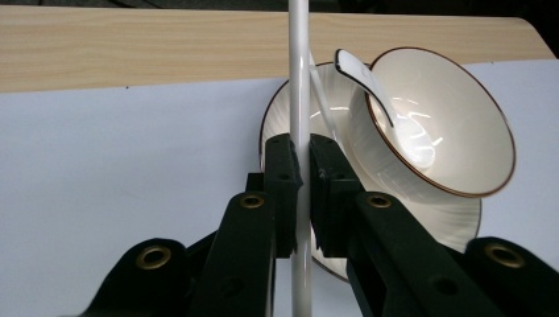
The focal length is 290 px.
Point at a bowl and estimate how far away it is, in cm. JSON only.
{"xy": [459, 164], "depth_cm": 21.2}
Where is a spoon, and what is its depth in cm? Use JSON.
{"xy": [410, 135], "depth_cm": 22.6}
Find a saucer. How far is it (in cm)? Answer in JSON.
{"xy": [448, 219], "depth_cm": 22.1}
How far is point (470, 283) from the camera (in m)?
0.049
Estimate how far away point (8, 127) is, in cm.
17.9
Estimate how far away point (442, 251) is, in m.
0.056
